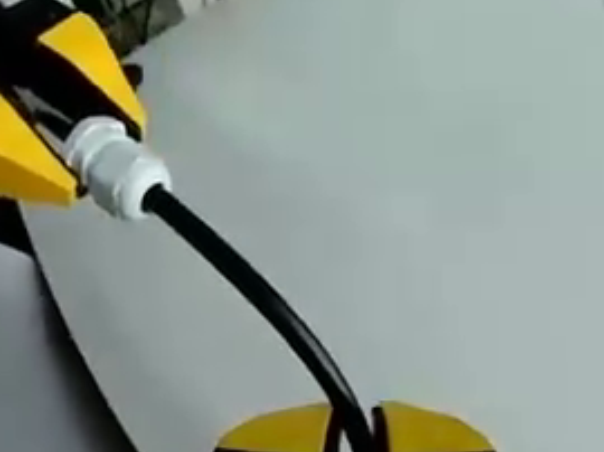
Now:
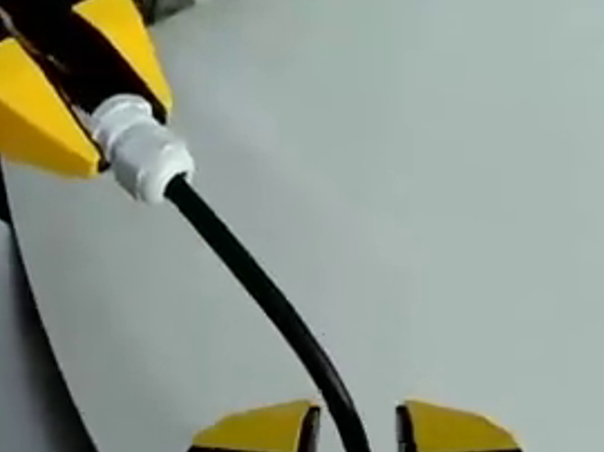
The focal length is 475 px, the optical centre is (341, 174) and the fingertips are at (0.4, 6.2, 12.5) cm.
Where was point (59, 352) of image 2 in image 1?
[96, 372]
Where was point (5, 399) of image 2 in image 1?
[47, 420]
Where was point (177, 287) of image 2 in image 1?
[199, 293]
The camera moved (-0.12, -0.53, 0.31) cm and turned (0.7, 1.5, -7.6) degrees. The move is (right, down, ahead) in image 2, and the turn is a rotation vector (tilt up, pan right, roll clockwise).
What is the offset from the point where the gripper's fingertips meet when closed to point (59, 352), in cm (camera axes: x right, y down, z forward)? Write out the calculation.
Match in image 1: (96, 372)
Lens distortion: too large to triangulate
Depth ≈ 24.4 cm
Right of the camera ≈ -17.7 cm
Down from the camera ≈ 11.2 cm
From the fingertips = (right, down, depth) - fingertips = (-17.7, 11.2, 24.4) - (0.4, 6.2, 12.5) = (-18.1, 5.0, 11.9) cm
Between the fingers? no
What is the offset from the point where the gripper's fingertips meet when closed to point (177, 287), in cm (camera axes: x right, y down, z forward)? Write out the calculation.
Match in image 1: (199, 293)
Lens distortion: too large to triangulate
Depth ≈ 27.6 cm
Right of the camera ≈ -10.1 cm
Down from the camera ≈ 7.0 cm
From the fingertips = (right, down, depth) - fingertips = (-10.1, 7.0, 27.6) - (0.4, 6.2, 12.5) = (-10.5, 0.8, 15.1) cm
Between the fingers? no
